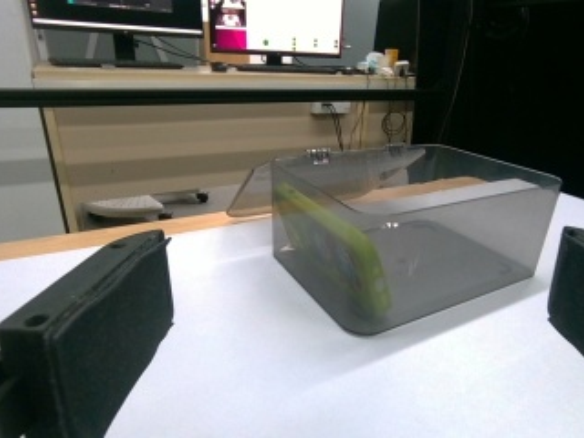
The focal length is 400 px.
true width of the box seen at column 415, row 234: 10.1 in
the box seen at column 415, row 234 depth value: 10.9 in
